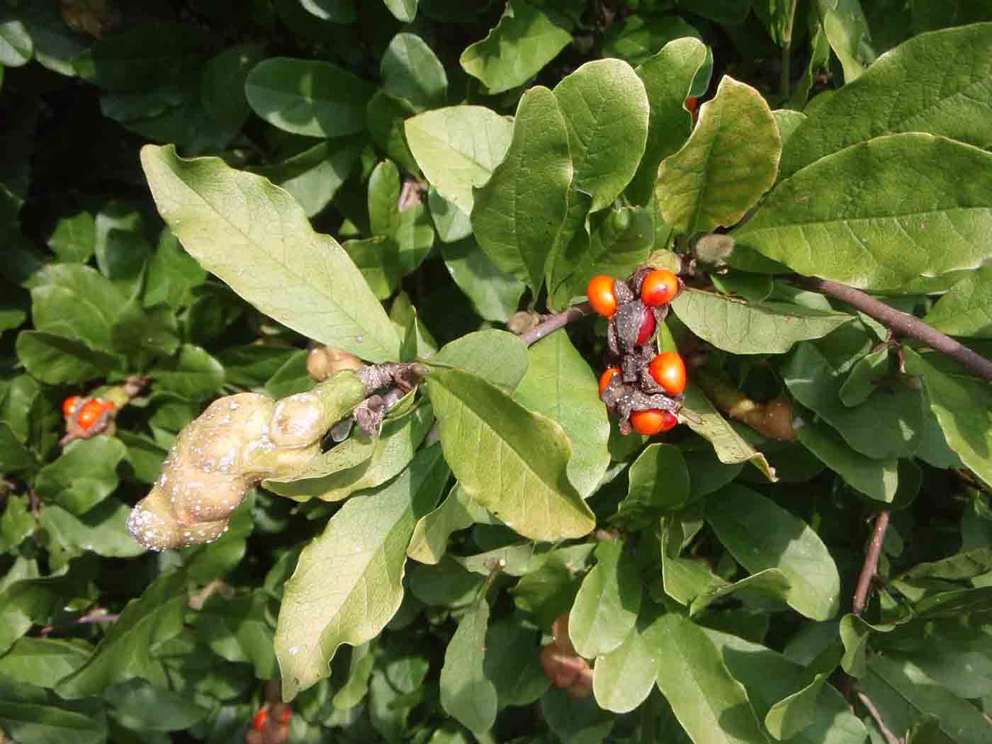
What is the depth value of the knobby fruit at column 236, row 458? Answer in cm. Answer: 23.2
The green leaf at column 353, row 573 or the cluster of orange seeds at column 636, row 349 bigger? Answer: green leaf
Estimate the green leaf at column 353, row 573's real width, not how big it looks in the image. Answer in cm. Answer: 2.5
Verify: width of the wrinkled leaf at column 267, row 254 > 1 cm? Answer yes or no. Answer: yes
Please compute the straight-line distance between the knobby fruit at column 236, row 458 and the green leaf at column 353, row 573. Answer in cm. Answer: 4.8
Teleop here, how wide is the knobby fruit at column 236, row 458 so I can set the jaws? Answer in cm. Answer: 1.8
